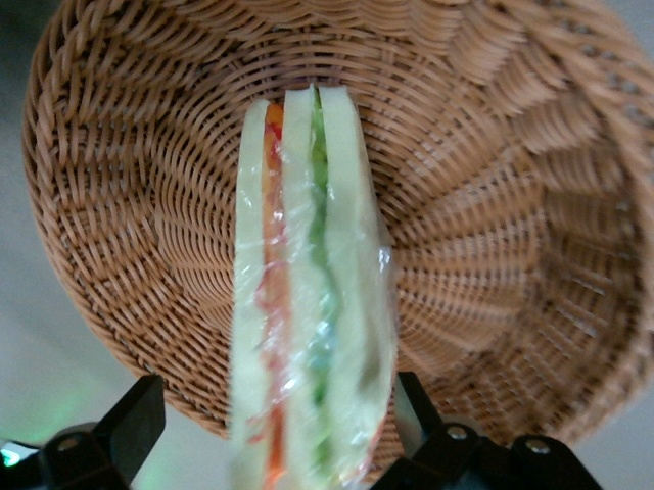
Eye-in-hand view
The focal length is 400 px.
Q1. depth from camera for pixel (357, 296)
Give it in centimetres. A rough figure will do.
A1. 13

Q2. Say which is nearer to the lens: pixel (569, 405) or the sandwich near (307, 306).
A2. sandwich near (307, 306)

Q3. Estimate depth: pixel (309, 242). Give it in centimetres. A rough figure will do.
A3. 13

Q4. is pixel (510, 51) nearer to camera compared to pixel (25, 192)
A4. Yes.

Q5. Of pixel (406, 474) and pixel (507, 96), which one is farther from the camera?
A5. pixel (507, 96)

